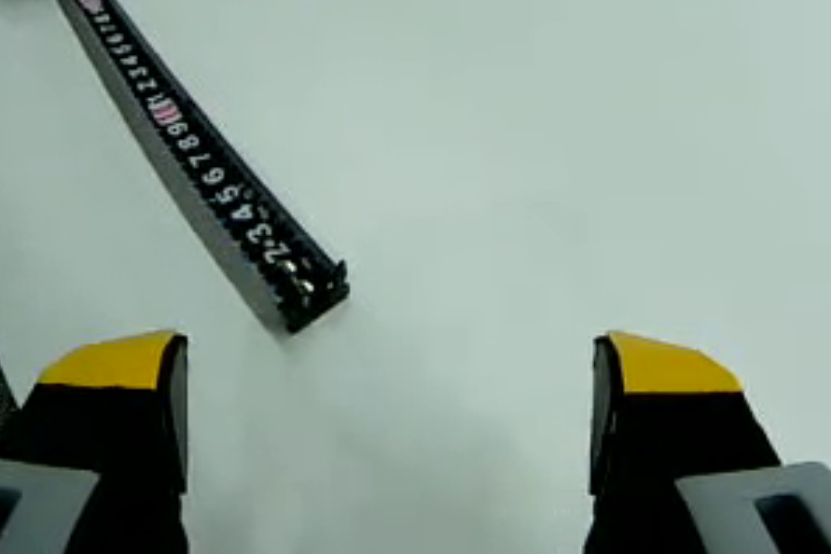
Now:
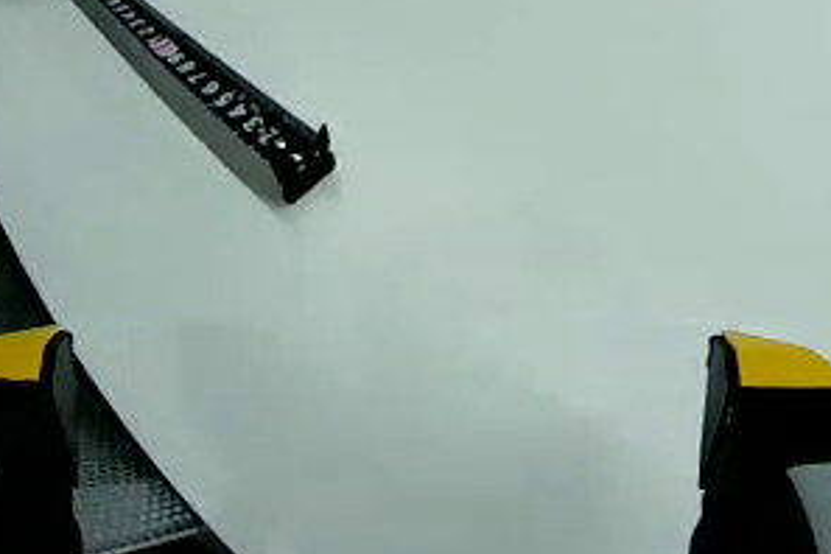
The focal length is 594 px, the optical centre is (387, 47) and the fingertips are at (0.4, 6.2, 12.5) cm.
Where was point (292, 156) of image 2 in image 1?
[302, 283]
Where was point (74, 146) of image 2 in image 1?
[56, 215]
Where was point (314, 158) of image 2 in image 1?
[326, 289]
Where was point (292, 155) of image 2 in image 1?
[301, 282]
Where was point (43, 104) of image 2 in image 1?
[26, 154]
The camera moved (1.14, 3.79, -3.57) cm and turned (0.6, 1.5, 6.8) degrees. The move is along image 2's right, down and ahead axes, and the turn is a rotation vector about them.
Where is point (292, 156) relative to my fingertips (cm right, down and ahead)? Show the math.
Match in image 1: (302, 283)
Lens distortion: too large to triangulate
Estimated depth ~ 20.6 cm
Right of the camera = (x - centre x) * depth / focal length = (292 - 387) * 20.6 / 594 = -3.3 cm
Down from the camera = (y - centre y) * depth / focal length = (156 - 47) * 20.6 / 594 = 3.8 cm
Offset = (right, down, depth) - fingertips = (-3.3, 3.8, 20.6) - (0.4, 6.2, 12.5) = (-3.7, -2.4, 8.1) cm
Would the fingertips close on that exact spot? no
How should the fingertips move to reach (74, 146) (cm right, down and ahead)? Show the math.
Match in image 1: (56, 215)
Lens distortion: too large to triangulate
Estimated depth ~ 22.4 cm
Right of the camera ~ -13.2 cm
Down from the camera ~ 4.2 cm
Offset = (right, down, depth) - fingertips = (-13.2, 4.2, 22.4) - (0.4, 6.2, 12.5) = (-13.6, -2.0, 9.9) cm
Would the fingertips close on that exact spot? no
